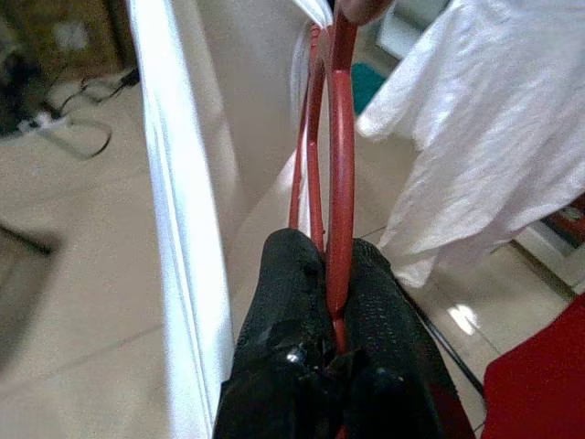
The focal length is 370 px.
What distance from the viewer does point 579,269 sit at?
996mm

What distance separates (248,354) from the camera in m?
0.06

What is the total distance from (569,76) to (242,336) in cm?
57.4

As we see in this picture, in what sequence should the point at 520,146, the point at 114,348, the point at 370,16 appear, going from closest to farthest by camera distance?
the point at 370,16
the point at 520,146
the point at 114,348

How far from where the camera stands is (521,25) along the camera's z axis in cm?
44.7

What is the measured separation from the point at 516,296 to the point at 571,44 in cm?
77.6

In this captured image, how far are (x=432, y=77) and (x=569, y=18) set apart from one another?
0.16m

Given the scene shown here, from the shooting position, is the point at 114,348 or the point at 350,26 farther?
the point at 114,348

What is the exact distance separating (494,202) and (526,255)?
67.0 centimetres

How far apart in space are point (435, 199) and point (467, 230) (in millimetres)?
78

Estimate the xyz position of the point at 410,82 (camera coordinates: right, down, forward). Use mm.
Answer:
(156, -174, 487)

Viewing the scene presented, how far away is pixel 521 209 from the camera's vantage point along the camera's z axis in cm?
64.3

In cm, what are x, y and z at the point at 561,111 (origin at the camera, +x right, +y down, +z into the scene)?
(36.4, -14.0, 49.8)

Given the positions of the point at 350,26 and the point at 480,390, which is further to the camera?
the point at 480,390

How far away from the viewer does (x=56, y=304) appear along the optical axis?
88.4cm

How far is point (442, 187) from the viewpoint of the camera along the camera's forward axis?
0.61 meters

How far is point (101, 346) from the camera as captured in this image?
0.83 metres

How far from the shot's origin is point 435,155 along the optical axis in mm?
564

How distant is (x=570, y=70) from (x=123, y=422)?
3.130 feet

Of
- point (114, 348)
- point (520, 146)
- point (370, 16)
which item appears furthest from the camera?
point (114, 348)

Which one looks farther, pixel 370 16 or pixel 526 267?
pixel 526 267

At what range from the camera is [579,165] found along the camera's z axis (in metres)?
0.56

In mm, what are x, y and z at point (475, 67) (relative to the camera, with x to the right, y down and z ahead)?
(234, -189, 471)
